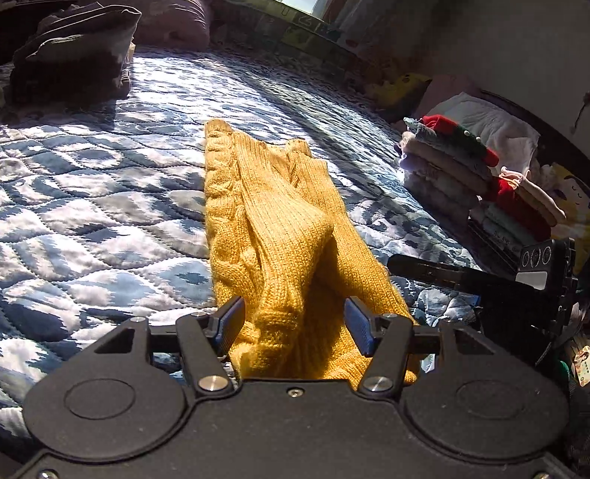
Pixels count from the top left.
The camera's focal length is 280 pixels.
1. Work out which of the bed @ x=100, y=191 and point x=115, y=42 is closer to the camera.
The closer one is the bed @ x=100, y=191.
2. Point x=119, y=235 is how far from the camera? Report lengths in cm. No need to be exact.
Roughly 19 cm.
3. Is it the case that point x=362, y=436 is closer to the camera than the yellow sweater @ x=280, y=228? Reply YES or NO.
YES
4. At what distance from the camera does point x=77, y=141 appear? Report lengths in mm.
237 mm, roughly.
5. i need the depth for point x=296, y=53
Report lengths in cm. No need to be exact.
About 151 cm.
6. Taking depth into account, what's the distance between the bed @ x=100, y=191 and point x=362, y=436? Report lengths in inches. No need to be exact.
That's roughly 10 in.
